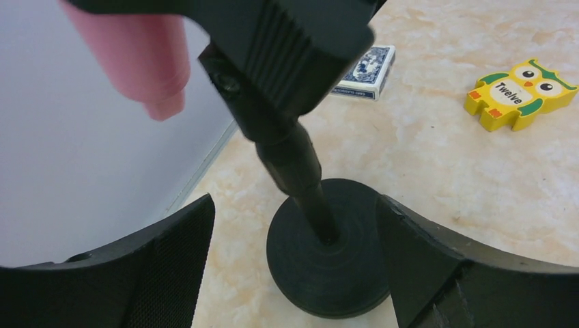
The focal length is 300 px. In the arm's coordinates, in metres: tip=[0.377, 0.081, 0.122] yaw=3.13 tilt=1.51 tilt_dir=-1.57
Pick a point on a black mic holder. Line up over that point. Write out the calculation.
Black mic holder: pixel (328, 267)
Spot straight below the gripper: (294, 202)
Offset right in the image ≈ 0.002 m
Offset up in the image ≈ -0.006 m
Image right, in the arm's axes = (cos(yaw), sin(yaw)) = (cos(3.13), sin(3.13)) = (-1.000, 0.012)
Image up, in the arm's axes = (-sin(yaw), cos(yaw)) = (-0.012, -1.000)
Move = offset right × image right + offset up × image up = 0.002 × (-1.000, 0.012) + (-0.006) × (-0.012, -1.000) = (-0.002, 0.006) m
Target = tip + move = (0.377, 0.081) + (-0.002, 0.006) = (0.375, 0.087) m
Length of the move = √((-0.002)² + 0.006²) = 0.006 m
Lined up to begin with (within 0.02 m)? 0.006 < 0.02, so yes
